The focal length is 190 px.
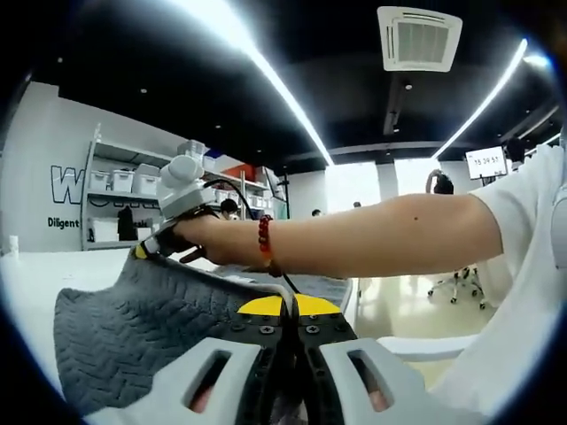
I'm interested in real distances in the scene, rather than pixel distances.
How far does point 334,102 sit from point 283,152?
6.996 feet

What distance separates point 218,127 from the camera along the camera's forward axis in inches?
123.40

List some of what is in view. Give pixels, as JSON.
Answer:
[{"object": "dark grey textured towel", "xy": [133, 332]}, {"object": "white chair", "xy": [425, 341]}]

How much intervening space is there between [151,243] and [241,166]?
453.7cm

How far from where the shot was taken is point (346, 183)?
17.696 feet

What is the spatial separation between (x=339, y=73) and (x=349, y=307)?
9.179 feet

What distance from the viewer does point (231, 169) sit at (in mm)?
4243

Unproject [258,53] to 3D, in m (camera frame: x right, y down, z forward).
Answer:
(-0.278, -1.561, 1.347)

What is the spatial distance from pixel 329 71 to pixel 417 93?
157.5cm

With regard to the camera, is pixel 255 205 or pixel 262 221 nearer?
pixel 262 221

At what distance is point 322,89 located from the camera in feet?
8.02

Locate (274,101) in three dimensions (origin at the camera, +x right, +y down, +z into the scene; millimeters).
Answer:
(-196, -1778, 2653)

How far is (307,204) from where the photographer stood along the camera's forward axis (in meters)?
5.76

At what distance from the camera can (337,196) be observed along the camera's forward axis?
546.6 cm

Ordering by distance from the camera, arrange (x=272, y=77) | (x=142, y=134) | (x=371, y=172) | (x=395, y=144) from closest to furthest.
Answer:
(x=272, y=77) → (x=142, y=134) → (x=395, y=144) → (x=371, y=172)

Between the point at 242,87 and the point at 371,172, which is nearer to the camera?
the point at 242,87

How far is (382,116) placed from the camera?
305.8 cm

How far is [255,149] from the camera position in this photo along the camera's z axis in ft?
14.04
